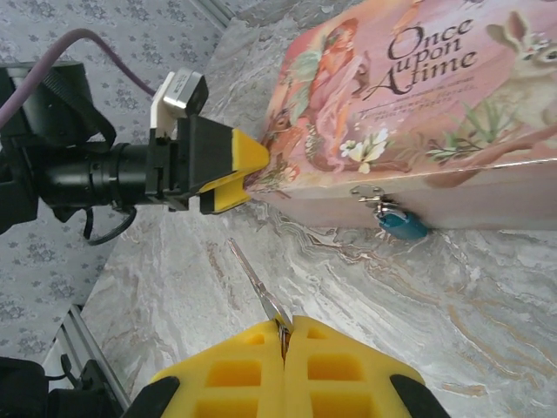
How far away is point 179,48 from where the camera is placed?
768 mm

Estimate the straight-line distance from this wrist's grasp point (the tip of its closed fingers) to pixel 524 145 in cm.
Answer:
14.3

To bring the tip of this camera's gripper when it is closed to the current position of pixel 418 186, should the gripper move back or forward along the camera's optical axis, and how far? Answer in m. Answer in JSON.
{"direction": "forward", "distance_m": 0.101}

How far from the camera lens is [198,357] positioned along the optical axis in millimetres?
72

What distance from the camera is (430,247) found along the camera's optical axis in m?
0.252

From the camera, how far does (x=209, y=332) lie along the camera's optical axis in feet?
1.237

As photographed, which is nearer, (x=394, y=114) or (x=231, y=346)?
(x=231, y=346)

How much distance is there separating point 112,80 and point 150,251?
1.247ft

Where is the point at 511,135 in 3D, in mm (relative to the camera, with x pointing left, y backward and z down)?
(-111, -161, -35)

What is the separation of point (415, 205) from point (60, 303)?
730 mm

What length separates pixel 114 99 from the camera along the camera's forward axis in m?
0.694

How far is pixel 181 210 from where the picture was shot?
12.53 inches

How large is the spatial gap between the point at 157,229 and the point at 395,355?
1.465 feet

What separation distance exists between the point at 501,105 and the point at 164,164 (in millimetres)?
227

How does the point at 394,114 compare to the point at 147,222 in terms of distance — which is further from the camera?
the point at 147,222

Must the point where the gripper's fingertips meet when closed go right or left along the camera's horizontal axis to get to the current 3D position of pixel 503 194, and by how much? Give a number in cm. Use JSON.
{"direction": "right", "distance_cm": 11.8}

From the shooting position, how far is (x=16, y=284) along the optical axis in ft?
2.062

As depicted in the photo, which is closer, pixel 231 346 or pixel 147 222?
pixel 231 346

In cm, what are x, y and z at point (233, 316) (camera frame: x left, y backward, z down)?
(4.9, -36.1, 11.4)

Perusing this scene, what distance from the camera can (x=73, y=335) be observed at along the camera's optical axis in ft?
2.048

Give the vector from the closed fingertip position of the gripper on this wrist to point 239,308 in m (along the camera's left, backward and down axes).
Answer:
(0.043, -0.267, 0.070)

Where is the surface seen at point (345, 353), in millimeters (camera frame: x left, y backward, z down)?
(-14, -71, 30)

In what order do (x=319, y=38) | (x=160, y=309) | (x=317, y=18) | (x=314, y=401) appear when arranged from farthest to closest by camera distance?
(x=317, y=18) → (x=160, y=309) → (x=319, y=38) → (x=314, y=401)

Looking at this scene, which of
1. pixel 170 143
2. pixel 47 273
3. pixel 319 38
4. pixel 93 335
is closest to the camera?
pixel 170 143

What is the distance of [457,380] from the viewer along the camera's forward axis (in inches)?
8.13

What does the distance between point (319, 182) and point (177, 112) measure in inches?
6.41

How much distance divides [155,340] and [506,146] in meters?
0.438
